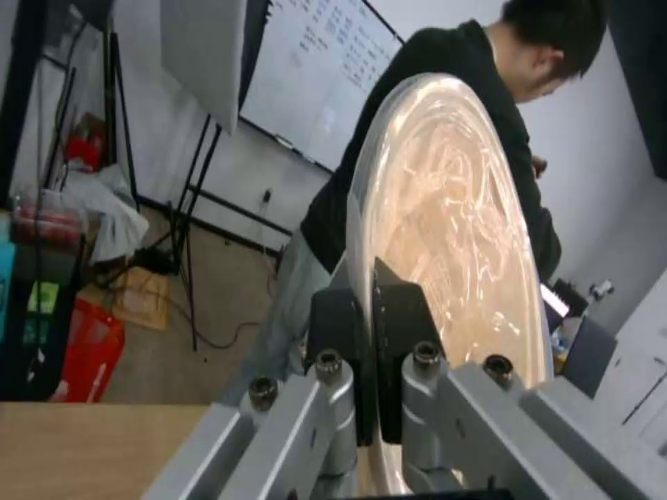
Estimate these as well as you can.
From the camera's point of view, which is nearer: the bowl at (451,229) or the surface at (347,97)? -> The bowl at (451,229)
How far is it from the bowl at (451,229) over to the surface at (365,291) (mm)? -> 100 millimetres
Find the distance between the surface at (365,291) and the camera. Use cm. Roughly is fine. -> 12 centimetres
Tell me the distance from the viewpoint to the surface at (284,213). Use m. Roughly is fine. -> 2.85 metres
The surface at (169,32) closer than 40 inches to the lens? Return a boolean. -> False
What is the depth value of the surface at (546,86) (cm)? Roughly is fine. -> 82 centimetres
